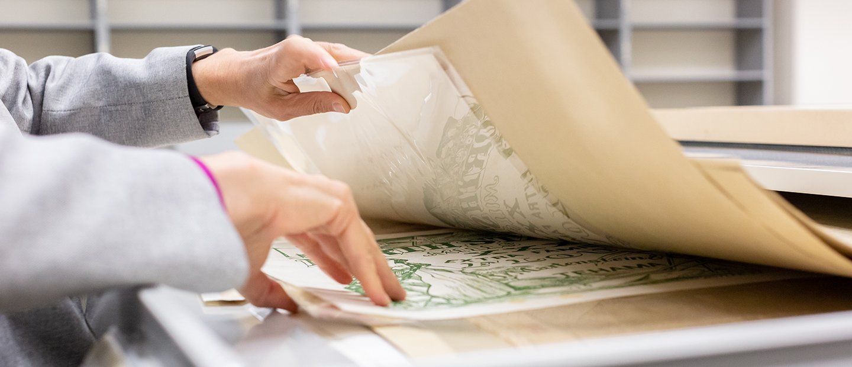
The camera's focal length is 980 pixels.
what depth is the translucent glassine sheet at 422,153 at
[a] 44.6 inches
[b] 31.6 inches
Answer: b
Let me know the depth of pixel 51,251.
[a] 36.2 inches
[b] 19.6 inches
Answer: b
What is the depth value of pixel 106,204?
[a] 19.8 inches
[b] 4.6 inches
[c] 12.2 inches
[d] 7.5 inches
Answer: a
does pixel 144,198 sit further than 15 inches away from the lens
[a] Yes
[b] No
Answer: a
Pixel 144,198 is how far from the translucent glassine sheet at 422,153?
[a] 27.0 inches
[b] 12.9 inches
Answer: b
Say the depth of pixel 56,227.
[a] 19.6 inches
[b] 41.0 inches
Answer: a
